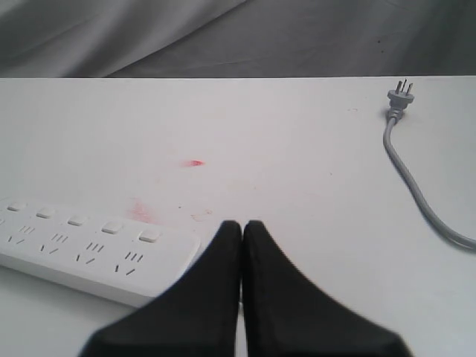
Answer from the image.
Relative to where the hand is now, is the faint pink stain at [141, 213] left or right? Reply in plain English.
For alignment with the faint pink stain at [141, 213], the direction of travel is left.
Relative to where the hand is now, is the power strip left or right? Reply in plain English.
For alignment with the power strip, the direction of travel is left.
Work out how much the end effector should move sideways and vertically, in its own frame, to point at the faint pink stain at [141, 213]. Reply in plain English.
Aligning the claw with the faint pink stain at [141, 213] in the gripper's frame takes 4.1 inches to the left and 4.7 inches down.
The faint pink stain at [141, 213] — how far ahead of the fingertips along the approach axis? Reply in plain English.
The along-axis distance from the fingertips to the faint pink stain at [141, 213] works out to 10.3 inches.
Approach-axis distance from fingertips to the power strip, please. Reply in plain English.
The gripper's remaining advance to be level with the power strip is 6.5 inches.
